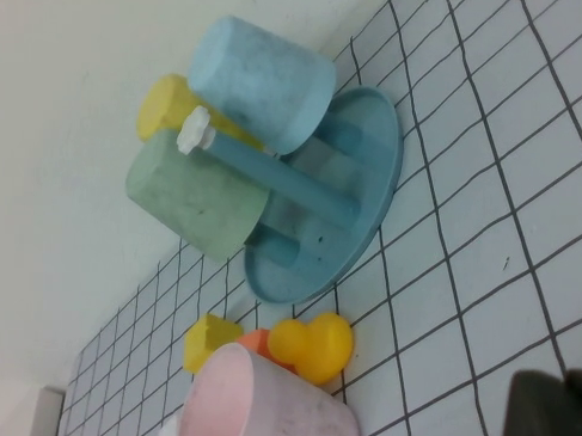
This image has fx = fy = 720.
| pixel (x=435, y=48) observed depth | 46.4 centimetres |
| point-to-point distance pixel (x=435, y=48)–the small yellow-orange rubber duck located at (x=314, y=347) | 20.6 centimetres |
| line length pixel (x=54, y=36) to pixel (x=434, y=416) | 38.3 centimetres |
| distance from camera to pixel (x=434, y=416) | 34.2 centimetres |
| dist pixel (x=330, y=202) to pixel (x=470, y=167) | 8.9 centimetres |
